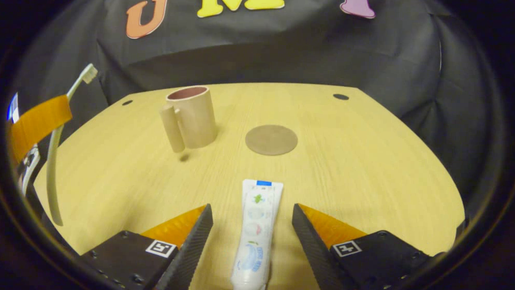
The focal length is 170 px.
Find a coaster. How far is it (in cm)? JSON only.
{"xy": [271, 140], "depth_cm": 28.1}
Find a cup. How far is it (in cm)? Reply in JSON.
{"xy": [193, 116], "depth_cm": 23.9}
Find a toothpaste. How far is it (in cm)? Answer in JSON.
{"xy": [255, 235], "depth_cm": 13.3}
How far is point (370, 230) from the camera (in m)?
0.12
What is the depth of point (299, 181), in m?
0.20
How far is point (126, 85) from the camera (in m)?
0.67
